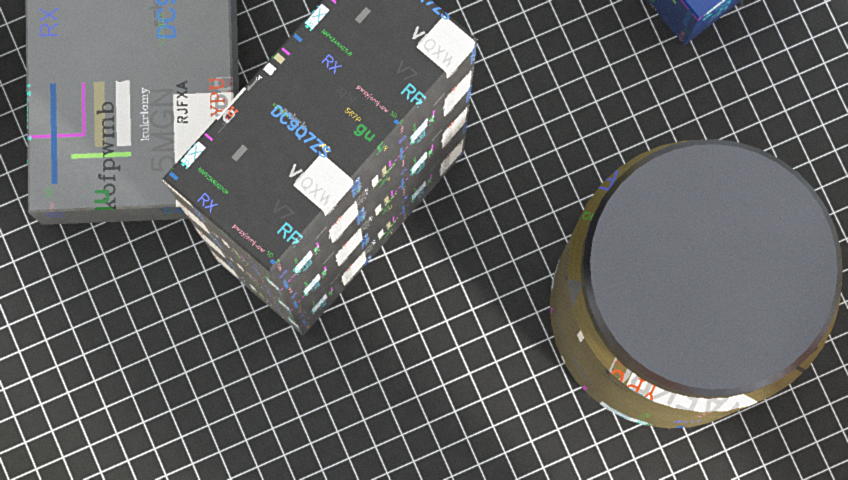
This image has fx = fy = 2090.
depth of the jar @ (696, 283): 643 millimetres
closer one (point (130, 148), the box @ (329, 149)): The box @ (329, 149)
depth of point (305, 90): 591 millimetres
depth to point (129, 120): 738 millimetres
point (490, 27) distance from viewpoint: 773 millimetres
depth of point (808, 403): 753 millimetres
